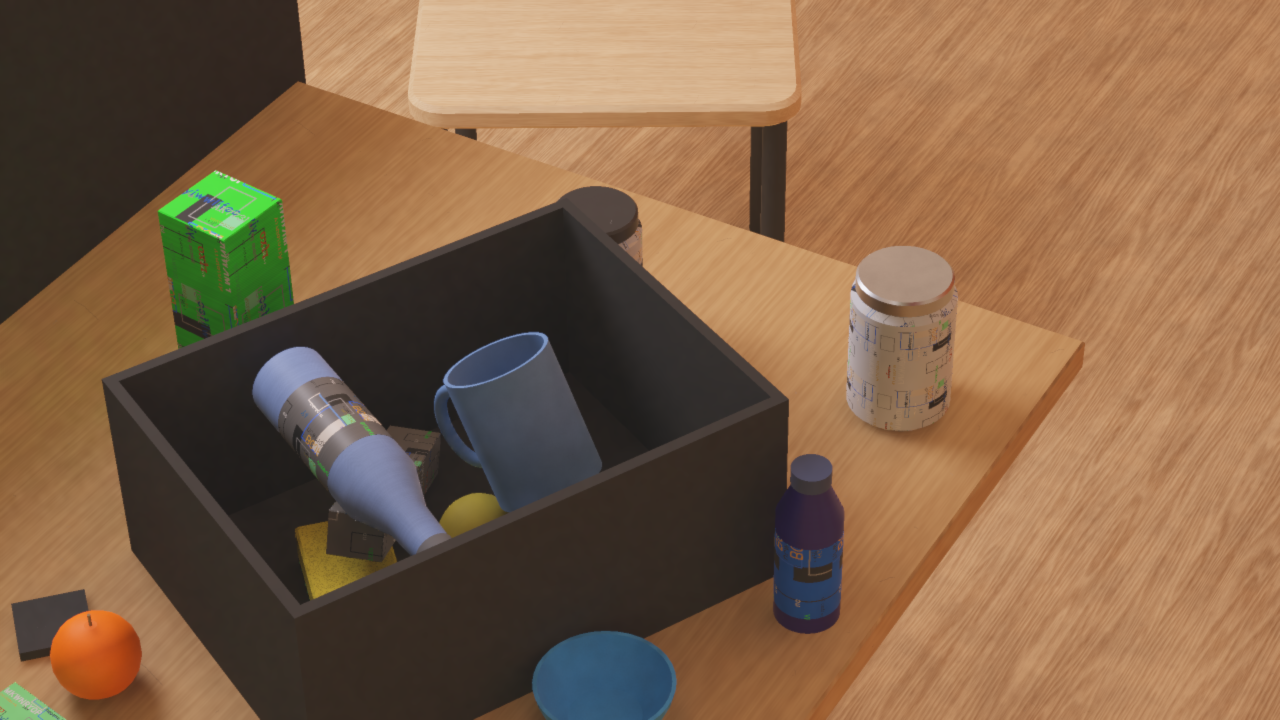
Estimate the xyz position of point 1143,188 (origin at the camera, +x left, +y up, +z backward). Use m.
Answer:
(-0.675, 0.230, -3.719)

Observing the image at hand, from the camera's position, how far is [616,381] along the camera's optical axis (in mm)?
2209

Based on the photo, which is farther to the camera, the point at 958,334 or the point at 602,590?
the point at 958,334

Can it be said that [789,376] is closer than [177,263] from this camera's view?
No

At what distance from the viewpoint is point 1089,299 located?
3532 millimetres

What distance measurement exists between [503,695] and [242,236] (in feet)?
1.33

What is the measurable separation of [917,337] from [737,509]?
0.763 ft

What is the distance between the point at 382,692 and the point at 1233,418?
5.572 ft

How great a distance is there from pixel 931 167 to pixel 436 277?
5.662ft

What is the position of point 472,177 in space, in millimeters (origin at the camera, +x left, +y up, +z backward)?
(151, 165, -2504)

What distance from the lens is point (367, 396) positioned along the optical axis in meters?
2.17

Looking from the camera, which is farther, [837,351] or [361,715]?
[837,351]

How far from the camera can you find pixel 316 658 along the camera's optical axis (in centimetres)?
185.5

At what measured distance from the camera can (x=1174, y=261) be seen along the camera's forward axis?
11.786 ft

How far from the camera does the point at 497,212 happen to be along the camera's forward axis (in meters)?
2.46

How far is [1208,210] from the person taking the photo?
3.68 m

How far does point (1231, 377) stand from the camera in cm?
340.8
